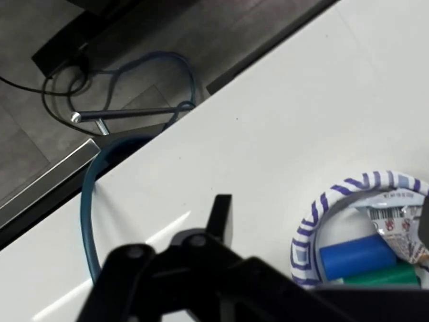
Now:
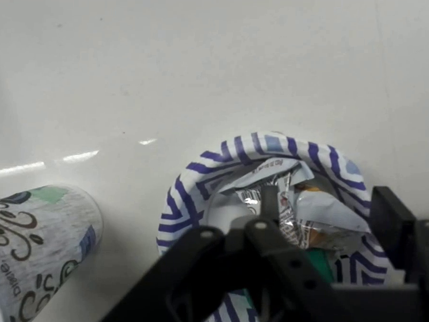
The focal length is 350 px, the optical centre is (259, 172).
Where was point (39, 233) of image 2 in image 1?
out of view
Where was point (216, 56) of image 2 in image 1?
[298, 179]
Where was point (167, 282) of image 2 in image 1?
on the gripper
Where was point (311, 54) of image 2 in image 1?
[363, 151]
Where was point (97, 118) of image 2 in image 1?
hidden
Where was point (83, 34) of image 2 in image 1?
[202, 202]
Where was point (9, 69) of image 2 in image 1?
[158, 245]
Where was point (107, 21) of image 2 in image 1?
[215, 187]
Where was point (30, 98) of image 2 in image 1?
hidden
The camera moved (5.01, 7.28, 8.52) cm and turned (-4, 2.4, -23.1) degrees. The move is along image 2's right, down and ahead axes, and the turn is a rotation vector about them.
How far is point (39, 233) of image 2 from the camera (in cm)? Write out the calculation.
Match in image 1: out of view, so can't triangulate
Depth by eye ≈ 19.8 cm
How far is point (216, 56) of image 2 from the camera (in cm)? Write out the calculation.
Match in image 1: (298, 179)
Lens distortion: small
Without the rotation = (298, 179) rotated by (4, -2.4, 23.1) degrees = (283, 167)
Parallax in y = 167 − 56 = 111 px
Pixels from centre = 167 − 172 = -5 px
Depth = (focal length × move down − pixels from centre × move ahead) ÷ parallax = (350 × 7.28 − (-5) × 8.52) ÷ 111 = (2548 − (-42.6)) ÷ 111 = 2590.6 ÷ 111 = 23.3 cm
